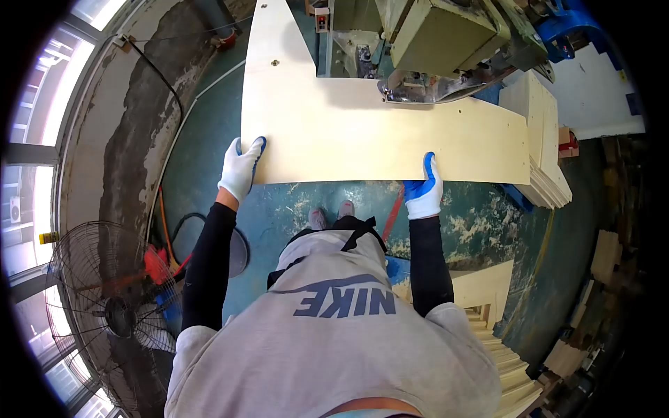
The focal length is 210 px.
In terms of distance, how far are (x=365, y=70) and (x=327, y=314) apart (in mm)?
575

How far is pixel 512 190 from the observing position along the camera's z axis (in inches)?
51.42

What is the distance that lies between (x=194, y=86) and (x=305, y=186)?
1281 millimetres

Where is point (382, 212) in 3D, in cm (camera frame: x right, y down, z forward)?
(35.7, -0.3, 145.9)

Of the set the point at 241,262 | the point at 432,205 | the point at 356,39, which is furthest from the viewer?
the point at 241,262

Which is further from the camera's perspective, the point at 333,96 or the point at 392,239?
the point at 392,239

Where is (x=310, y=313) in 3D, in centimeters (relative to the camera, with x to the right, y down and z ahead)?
(-2.6, 13.2, 25.6)

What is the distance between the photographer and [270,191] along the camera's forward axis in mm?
1386

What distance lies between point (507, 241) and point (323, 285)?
206.7cm

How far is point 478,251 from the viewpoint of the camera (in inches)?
58.59

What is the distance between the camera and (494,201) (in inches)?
56.83

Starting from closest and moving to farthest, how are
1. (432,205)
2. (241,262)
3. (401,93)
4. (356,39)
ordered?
(401,93)
(432,205)
(356,39)
(241,262)

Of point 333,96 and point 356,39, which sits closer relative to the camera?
point 333,96

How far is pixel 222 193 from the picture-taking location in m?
0.355

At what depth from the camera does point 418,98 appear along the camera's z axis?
13.93 inches

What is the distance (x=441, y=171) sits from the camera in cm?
42.4

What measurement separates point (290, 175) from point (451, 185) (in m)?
1.413

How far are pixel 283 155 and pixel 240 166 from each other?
0.294 feet

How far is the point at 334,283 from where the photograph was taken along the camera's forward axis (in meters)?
0.330

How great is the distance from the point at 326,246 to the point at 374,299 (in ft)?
0.901

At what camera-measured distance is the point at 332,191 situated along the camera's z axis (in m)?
1.409

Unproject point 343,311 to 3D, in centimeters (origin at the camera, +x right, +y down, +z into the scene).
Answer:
(1.7, 13.4, 26.6)
